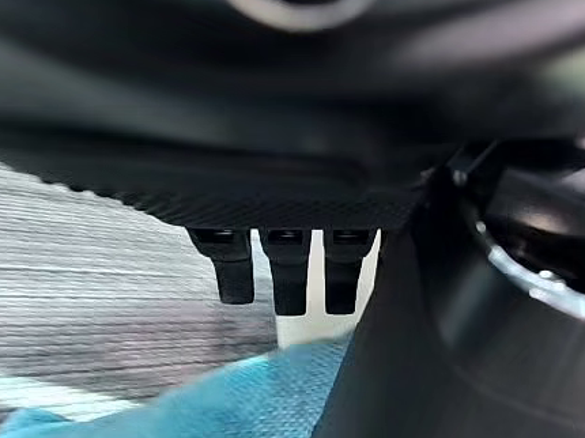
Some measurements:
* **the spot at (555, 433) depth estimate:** 6.0 cm
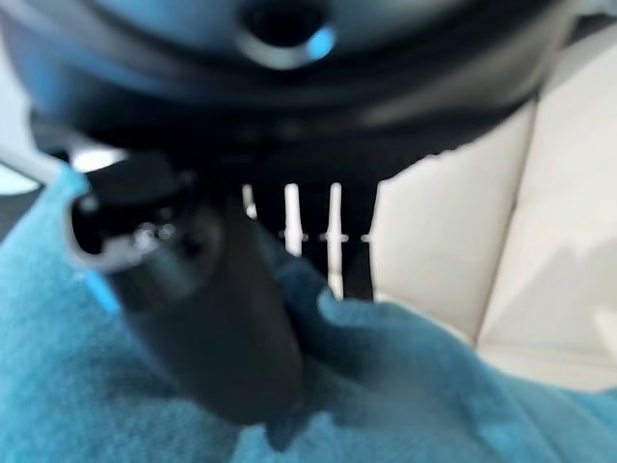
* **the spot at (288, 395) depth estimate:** 8.9 cm
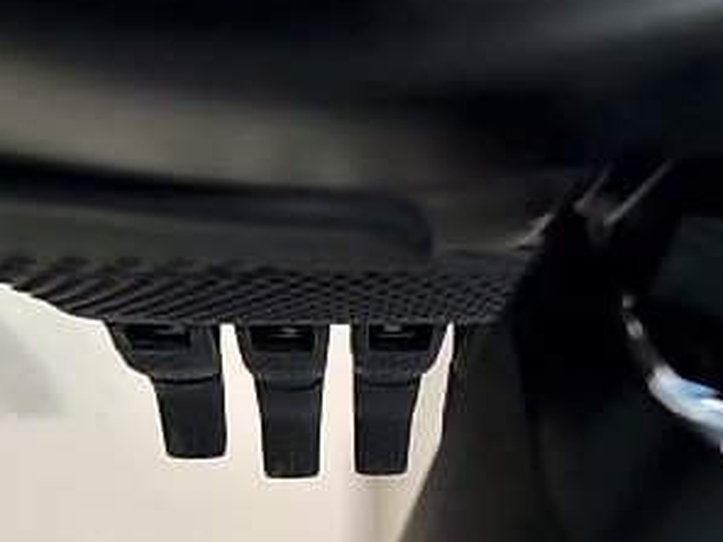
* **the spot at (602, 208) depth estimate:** 7.5 cm
